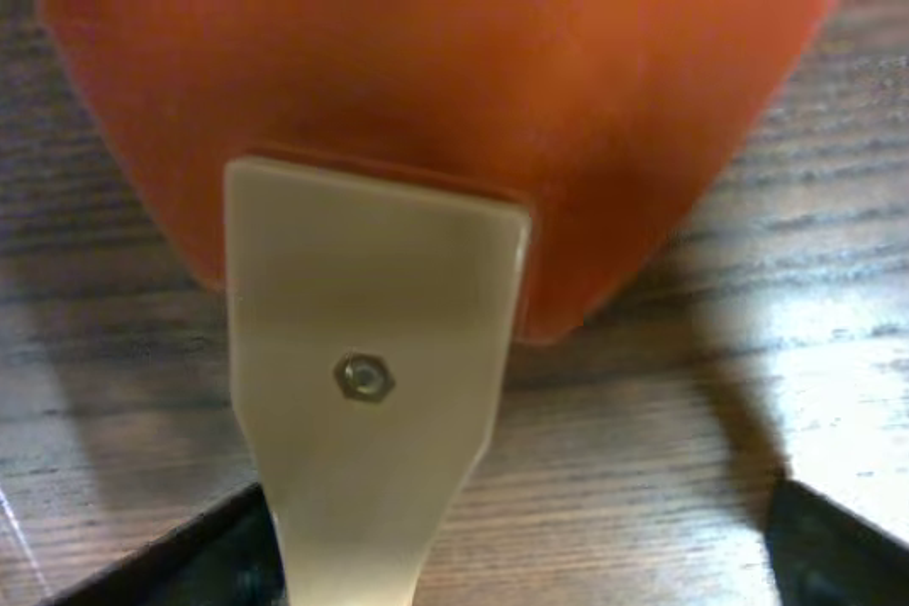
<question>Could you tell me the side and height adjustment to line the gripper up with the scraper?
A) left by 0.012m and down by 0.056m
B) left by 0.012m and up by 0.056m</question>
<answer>B</answer>
